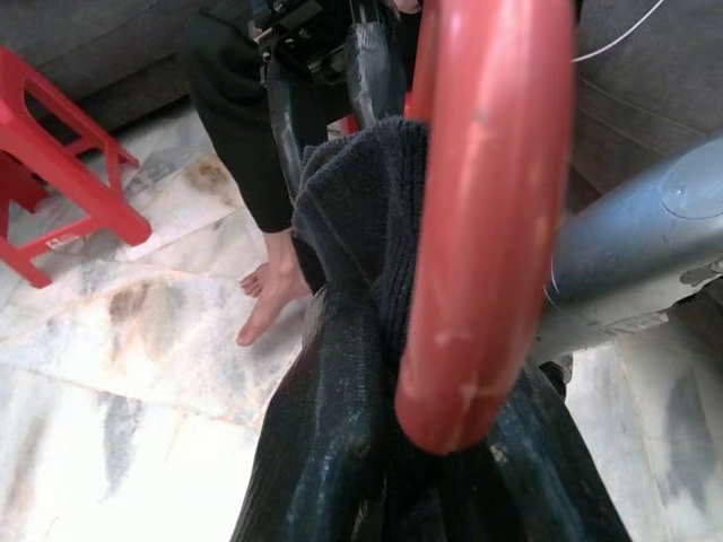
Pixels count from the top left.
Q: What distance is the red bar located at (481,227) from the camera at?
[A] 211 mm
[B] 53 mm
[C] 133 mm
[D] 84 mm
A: B
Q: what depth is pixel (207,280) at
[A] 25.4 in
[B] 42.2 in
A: B
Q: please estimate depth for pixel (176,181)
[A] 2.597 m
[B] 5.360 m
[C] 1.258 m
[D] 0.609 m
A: C
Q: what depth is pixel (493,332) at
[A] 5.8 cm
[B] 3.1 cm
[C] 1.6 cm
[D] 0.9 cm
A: A
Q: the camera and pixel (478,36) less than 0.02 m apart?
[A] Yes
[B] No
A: B
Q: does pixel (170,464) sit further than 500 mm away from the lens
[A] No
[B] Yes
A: B
